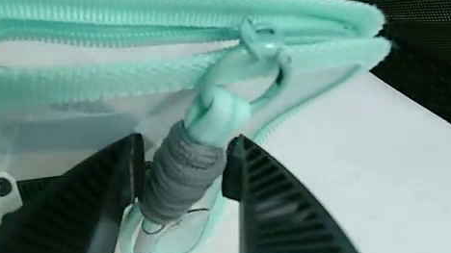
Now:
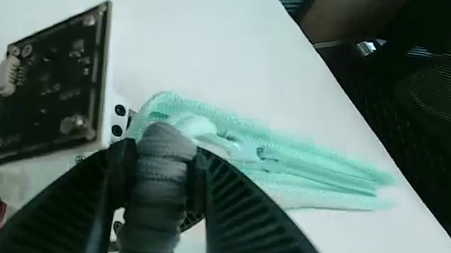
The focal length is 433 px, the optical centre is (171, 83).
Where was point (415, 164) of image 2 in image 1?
[389, 71]
